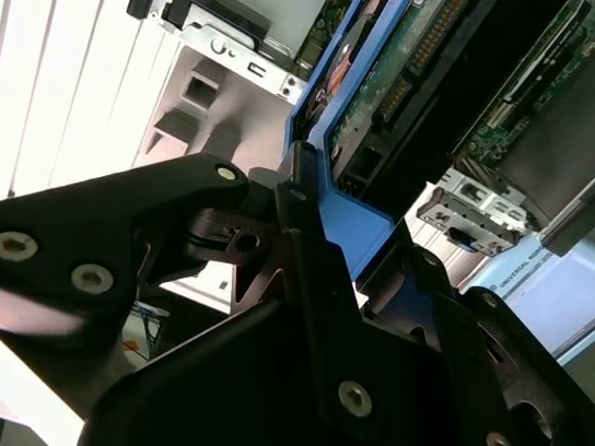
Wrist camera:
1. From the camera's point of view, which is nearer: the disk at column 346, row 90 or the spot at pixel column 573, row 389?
The spot at pixel column 573, row 389
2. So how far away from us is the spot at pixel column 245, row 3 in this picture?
26.4 cm
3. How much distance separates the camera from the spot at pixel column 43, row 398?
6.5 cm
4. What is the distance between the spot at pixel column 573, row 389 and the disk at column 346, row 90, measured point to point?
11.7 cm
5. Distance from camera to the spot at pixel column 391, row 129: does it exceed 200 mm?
No
